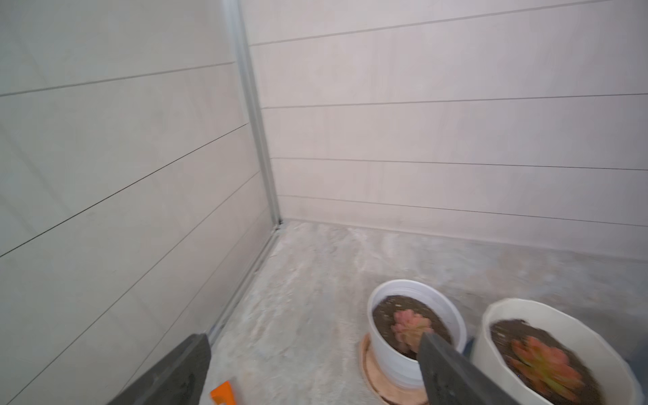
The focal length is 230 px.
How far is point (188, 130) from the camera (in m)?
0.435
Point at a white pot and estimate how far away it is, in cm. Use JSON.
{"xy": [525, 311], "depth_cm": 33.2}
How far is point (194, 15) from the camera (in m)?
0.426
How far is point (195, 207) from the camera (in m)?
0.469
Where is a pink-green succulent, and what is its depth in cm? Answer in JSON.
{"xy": [410, 325], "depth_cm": 32.9}
